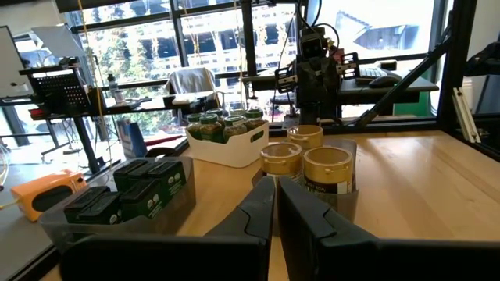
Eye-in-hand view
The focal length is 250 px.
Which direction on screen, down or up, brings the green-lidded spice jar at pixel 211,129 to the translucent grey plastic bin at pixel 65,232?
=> Down.
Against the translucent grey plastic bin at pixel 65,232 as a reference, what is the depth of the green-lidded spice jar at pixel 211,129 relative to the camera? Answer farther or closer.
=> Farther.
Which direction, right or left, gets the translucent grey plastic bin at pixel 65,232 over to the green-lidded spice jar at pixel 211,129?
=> Right.
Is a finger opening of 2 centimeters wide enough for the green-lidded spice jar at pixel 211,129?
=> No.
